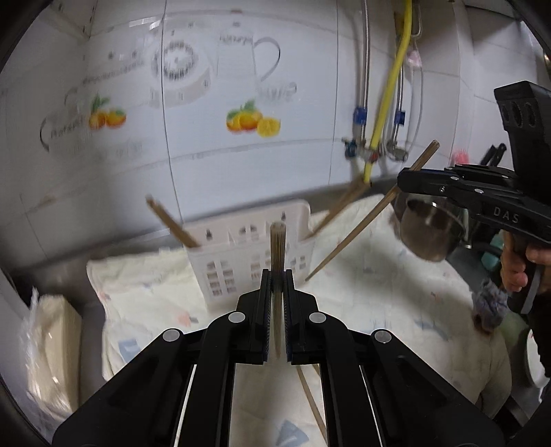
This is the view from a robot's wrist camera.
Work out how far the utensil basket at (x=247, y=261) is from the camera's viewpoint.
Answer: Close to 28.1 centimetres.
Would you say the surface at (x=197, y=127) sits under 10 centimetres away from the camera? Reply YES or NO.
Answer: NO.
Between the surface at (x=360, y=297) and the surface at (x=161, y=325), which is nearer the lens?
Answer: The surface at (x=161, y=325) sits closer.
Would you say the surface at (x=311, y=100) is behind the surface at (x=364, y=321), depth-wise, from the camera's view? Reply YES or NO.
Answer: YES.
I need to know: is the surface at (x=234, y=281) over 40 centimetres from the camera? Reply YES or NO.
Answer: NO.
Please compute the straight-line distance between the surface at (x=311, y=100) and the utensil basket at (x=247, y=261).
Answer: Estimated: 31.6 centimetres.
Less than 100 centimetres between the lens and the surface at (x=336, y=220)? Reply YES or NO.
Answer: YES.
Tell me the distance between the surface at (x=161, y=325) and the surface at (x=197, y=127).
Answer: Close to 32.7 centimetres.
